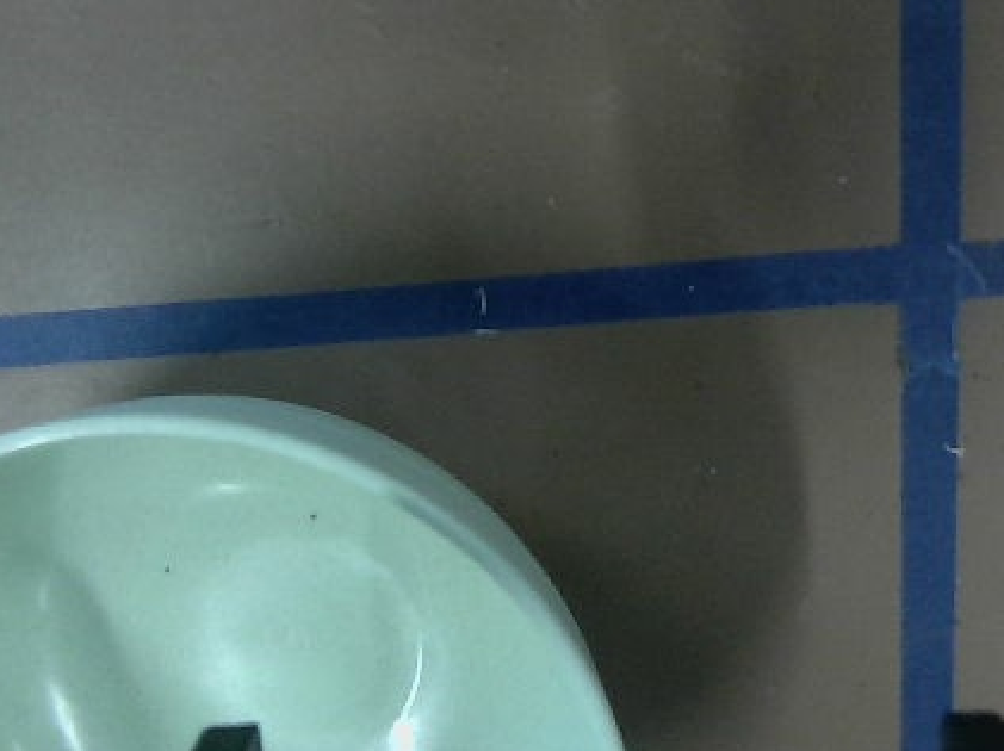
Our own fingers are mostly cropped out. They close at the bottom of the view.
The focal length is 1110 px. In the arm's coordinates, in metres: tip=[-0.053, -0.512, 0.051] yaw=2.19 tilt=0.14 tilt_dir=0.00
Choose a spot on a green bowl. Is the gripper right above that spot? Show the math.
Green bowl: at (106, 678)
Spot straight below the gripper: (594, 742)
Error right in the picture ≈ -0.100 m
Error up in the picture ≈ -0.021 m (measured parallel to the ground, though from here the point appears above the landing spot)
Picture right, in the arm's axes = (cos(yaw), sin(yaw)) = (cos(2.19), sin(2.19)) = (-0.580, 0.814)
Picture up, in the arm's axes = (-sin(yaw), cos(yaw)) = (-0.814, -0.580)
Move = error right · picture right + error up · picture up = -0.100 · (-0.580, 0.814) + (-0.021) · (-0.814, -0.580) = (0.075, -0.069) m
Goal = tip + move = (-0.053, -0.512) + (0.075, -0.069) = (0.022, -0.581) m
Length of the move = √(0.075² + (-0.069)²) = 0.102 m
Lined up (within 0.02 m)? 0.102 ≥ 0.02, so no
